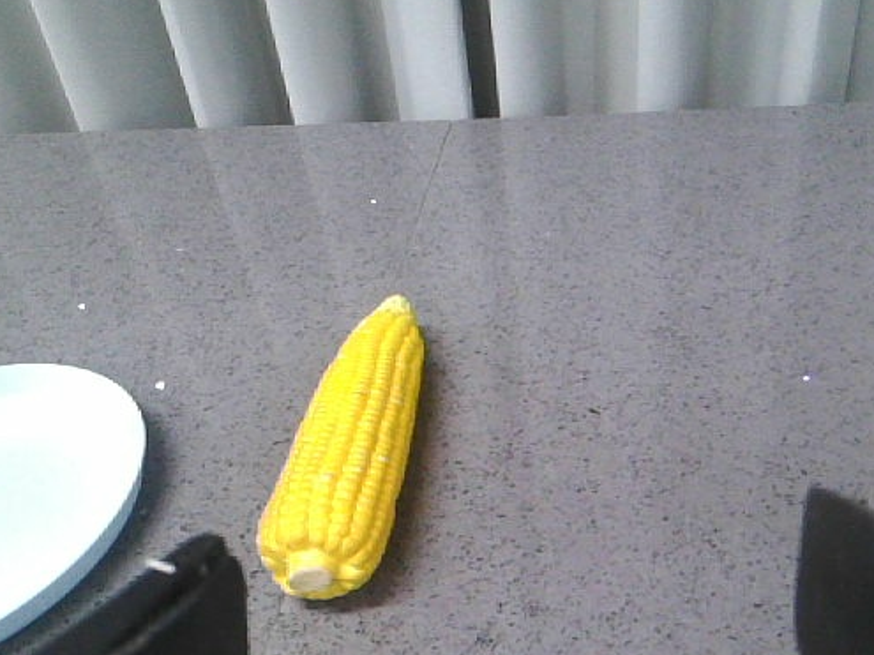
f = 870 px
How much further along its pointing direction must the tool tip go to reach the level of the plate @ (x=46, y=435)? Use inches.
11.5
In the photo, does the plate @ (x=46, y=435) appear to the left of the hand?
yep
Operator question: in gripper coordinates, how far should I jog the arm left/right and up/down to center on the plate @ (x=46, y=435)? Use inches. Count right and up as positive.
(-9.2, -4.7)
